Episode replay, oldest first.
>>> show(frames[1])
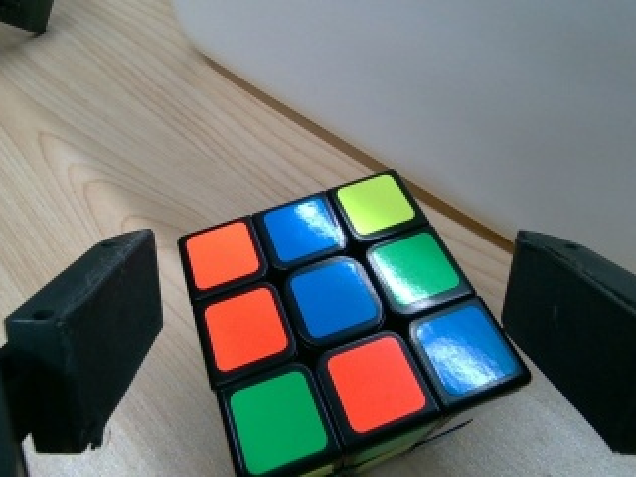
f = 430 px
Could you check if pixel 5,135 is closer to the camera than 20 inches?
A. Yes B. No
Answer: A
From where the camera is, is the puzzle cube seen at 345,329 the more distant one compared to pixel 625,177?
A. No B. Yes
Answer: A
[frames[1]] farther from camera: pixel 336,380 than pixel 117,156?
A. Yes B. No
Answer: B
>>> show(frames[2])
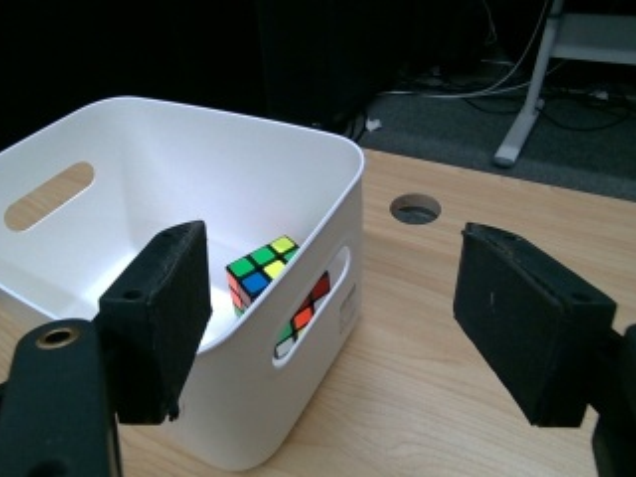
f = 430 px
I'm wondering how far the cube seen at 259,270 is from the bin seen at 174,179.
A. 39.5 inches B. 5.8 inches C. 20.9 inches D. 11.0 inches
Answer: B
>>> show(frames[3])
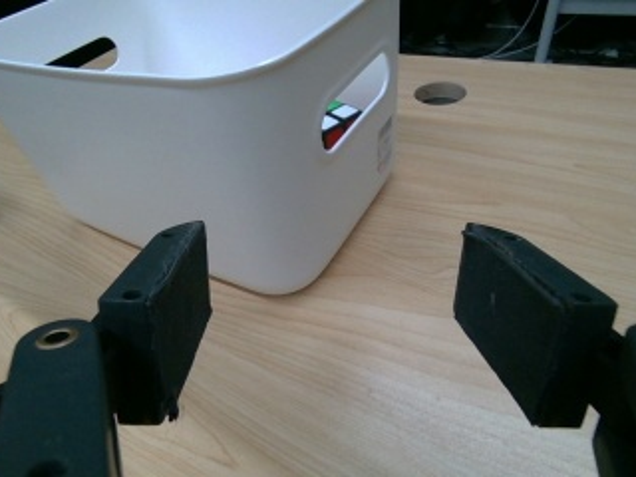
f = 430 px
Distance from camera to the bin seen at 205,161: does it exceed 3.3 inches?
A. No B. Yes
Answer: B
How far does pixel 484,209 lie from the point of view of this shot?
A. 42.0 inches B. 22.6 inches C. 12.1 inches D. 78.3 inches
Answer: C
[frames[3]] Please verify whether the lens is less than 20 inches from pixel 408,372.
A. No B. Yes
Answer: B
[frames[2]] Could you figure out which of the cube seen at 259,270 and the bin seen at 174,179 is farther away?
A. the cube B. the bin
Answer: B
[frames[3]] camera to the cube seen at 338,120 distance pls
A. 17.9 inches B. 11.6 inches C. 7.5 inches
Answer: B
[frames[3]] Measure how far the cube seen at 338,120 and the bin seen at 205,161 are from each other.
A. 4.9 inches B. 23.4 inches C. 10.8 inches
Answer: A
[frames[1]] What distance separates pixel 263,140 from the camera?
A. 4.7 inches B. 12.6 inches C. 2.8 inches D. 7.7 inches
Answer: D
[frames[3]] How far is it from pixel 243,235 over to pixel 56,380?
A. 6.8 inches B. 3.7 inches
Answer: A
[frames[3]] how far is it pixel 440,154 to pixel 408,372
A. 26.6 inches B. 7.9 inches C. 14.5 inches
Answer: B
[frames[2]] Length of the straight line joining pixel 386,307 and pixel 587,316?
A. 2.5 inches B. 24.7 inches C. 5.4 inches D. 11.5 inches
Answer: D
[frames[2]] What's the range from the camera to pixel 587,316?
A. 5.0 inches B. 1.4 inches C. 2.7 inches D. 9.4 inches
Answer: C
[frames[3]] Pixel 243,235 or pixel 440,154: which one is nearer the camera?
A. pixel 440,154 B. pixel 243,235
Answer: B
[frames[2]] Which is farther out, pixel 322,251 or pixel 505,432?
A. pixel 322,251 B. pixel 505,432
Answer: B
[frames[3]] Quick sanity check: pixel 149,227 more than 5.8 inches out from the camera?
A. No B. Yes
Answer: B
